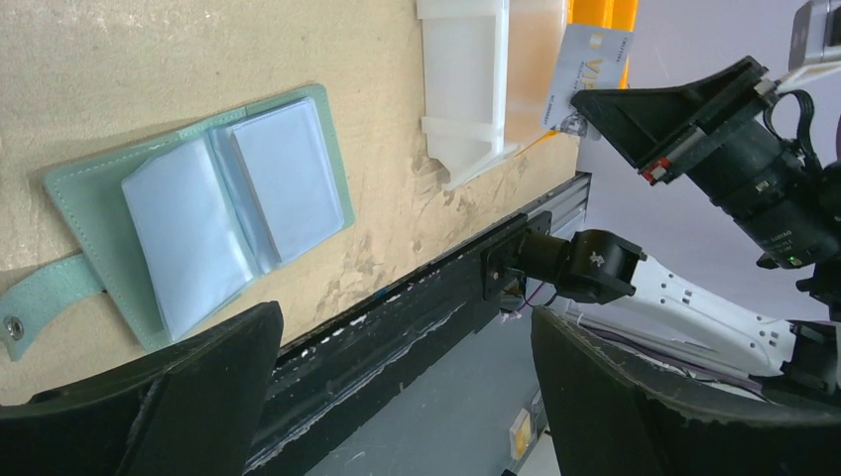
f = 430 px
- How far back from the lens is the card holder located at (85,182)?
(A) 291 millimeters (B) 445 millimeters (C) 191 millimeters
- (C)
- Quick one: is the card holder located at (85,182) under 50 millimeters wide?
(A) No (B) Yes
- (A)
- So how long's the card holder located at (85,182)?
(A) 157 millimeters (B) 315 millimeters
- (A)
